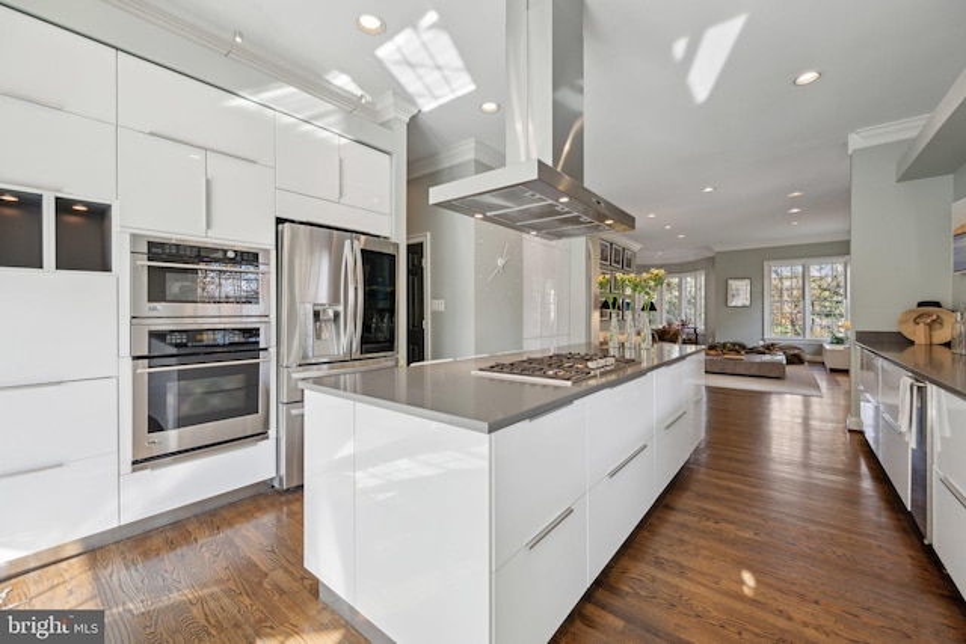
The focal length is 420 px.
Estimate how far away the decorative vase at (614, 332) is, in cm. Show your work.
Edges: (614, 314), (614, 356)
Actual size ≈ 30.6 cm
Size in the image = 356 − 314 = 42 px
Depth = focal length × actual size / size in the image = 420 × 30.6 / 42 = 306.0 cm
